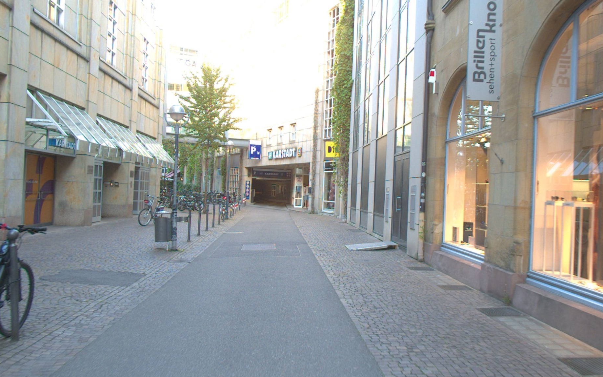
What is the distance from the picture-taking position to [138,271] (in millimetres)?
9987

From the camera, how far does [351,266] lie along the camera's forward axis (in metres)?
10.7

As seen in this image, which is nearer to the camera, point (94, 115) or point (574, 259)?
point (574, 259)

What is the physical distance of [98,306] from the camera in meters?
6.96

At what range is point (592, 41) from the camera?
683cm

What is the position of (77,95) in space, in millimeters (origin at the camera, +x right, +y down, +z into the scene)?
(-7374, -2915, 17512)

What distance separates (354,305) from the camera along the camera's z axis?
6.91m

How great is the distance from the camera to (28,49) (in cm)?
1404

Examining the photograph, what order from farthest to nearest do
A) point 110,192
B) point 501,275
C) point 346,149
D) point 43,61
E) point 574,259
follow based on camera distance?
1. point 346,149
2. point 110,192
3. point 43,61
4. point 501,275
5. point 574,259

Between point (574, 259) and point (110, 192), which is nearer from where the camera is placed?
point (574, 259)

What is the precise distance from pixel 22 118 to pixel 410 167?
9.93 meters

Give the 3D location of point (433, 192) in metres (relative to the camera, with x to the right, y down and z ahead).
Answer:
(2.83, 0.09, 11.30)

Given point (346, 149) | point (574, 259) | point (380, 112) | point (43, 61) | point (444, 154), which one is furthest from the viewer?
point (346, 149)

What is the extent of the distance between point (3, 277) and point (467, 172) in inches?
362

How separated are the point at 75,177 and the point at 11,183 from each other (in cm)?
504

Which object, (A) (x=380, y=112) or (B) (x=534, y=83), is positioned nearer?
(B) (x=534, y=83)

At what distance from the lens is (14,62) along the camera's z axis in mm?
13162

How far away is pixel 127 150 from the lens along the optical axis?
1987 cm

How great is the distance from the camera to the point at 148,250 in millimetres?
13050

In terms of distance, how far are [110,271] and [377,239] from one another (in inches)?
347

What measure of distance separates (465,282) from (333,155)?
20065 mm

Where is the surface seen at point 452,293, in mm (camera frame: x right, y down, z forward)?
(2296, 1512, 8031)

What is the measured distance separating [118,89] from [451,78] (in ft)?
50.9
